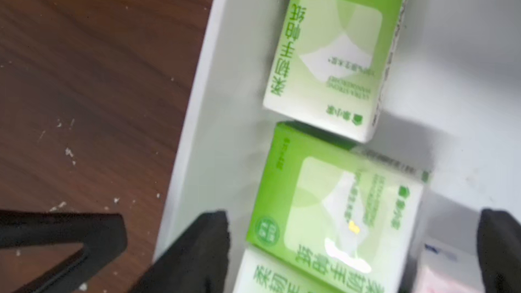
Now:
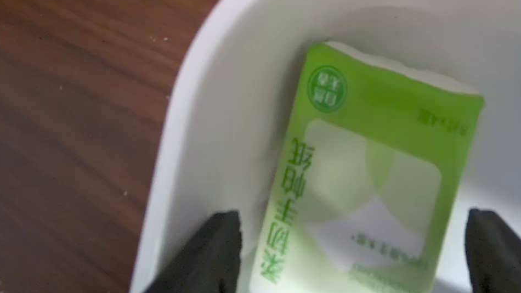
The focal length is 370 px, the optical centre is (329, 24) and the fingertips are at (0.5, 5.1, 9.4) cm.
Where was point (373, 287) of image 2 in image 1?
[341, 89]
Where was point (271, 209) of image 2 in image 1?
[278, 50]
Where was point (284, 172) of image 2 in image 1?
[287, 26]
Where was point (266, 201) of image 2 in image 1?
[275, 49]
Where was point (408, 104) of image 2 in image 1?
out of view
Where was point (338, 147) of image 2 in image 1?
[320, 6]
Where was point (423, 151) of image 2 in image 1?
[372, 3]
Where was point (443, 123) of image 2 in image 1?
out of view
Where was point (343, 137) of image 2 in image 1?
out of view
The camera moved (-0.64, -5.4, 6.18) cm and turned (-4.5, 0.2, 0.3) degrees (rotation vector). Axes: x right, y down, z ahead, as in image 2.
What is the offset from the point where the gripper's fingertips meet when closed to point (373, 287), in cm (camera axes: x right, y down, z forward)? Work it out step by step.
Same point in image 1: (341, 89)
Lens distortion: small
With the camera's turn undone = (341, 89) rotated by (4.5, -0.2, -0.3) degrees = (340, 59)
Shift in y = 59 - 287 = -228 px
Pixels from centre = 59 - 24 = 35 px
Depth = (focal length × move down - pixels from centre × move ahead) / shift = (370 × (-5.4) - 35 × 6.18) / (-228) = (-1998 - 216.3) / (-228) = -2214.3 / (-228) = 9.7 cm
Right of the camera ≈ 1.2 cm
Down from the camera ≈ 6.5 cm
From the fingertips = (right, down, depth) - fingertips = (1.2, 6.5, 9.7) - (0.5, 5.1, 9.4) = (0.7, 1.4, 0.3) cm
Between the fingers? maybe
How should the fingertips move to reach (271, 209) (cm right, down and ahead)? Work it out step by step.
Same point in image 1: (278, 50)
Lens distortion: small
With the camera's turn undone = (278, 50) rotated by (4.5, -0.2, -0.3) degrees = (277, 21)
Shift in y = 21 - 209 = -188 px
Pixels from centre = 21 - 24 = -3 px
Depth = (focal length × move down - pixels from centre × move ahead) / shift = (370 × (-5.4) - (-3) × 6.18) / (-188) = (-1998 - (-18.54)) / (-188) = -1979.46 / (-188) = 10.5 cm
Right of the camera ≈ -1.7 cm
Down from the camera ≈ 4.9 cm
From the fingertips = (right, down, depth) - fingertips = (-1.7, 4.9, 10.5) - (0.5, 5.1, 9.4) = (-2.2, -0.2, 1.1) cm
Between the fingers? maybe
